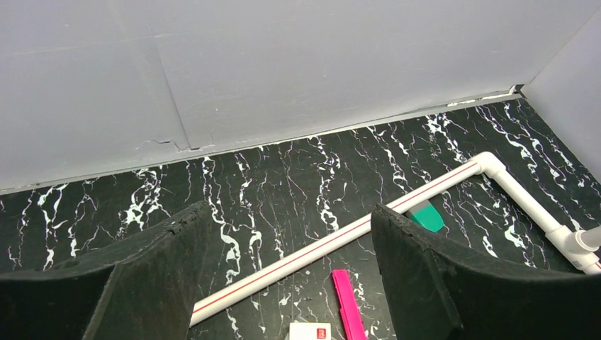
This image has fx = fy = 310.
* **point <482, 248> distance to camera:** 50.5 cm
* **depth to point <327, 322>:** 43.5 cm
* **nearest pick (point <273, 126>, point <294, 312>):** Point <294, 312>
